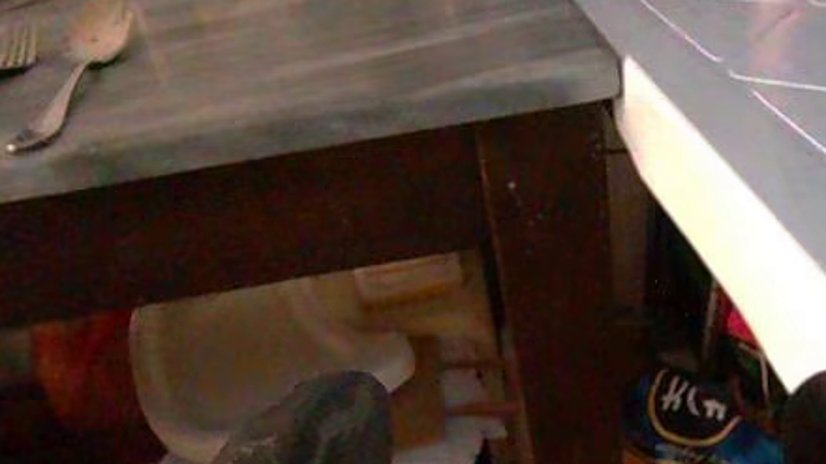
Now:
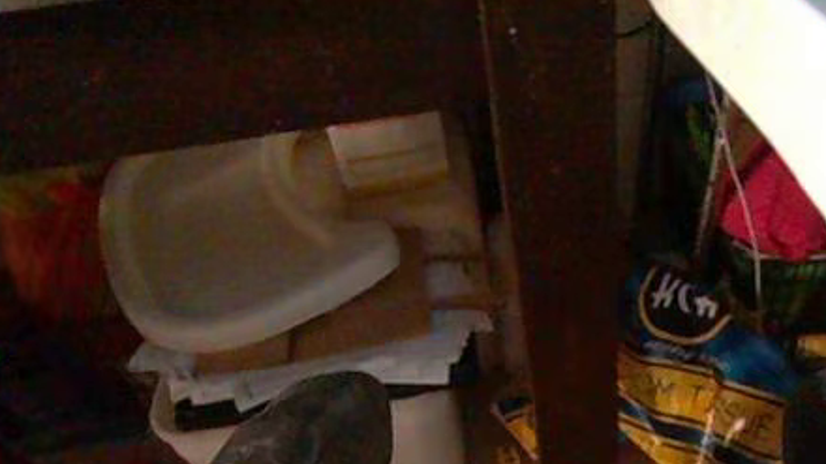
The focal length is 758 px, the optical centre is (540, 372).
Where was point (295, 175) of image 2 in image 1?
[317, 291]
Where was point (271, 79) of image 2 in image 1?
[290, 236]
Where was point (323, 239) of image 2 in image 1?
[341, 351]
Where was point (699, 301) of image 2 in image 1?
[708, 403]
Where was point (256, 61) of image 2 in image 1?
[276, 221]
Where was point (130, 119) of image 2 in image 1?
[161, 274]
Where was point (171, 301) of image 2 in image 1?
[195, 414]
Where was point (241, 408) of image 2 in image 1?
out of view
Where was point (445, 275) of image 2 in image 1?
[460, 382]
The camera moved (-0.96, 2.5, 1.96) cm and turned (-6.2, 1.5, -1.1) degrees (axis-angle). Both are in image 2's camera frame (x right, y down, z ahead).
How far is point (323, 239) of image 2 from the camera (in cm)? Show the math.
Same point in image 1: (341, 351)
Lens distortion: small
Corrected for the turn = (341, 351) rotated by (6.2, -1.5, 1.1) degrees = (319, 264)
Shift in y = 264 - 239 = 25 px
Pixels from centre = 264 - 372 = -108 px
Depth = (focal length · move down - pixels from centre · move ahead) / shift = (758 · 2.5 - (-108) · 1.96) / 25 = (1895 - (-211.68)) / 25 = 2106.68 / 25 = 84.3 cm
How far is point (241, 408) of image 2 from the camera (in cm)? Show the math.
Same point in image 1: out of view, so can't triangulate
Depth by eye ≈ 80.2 cm
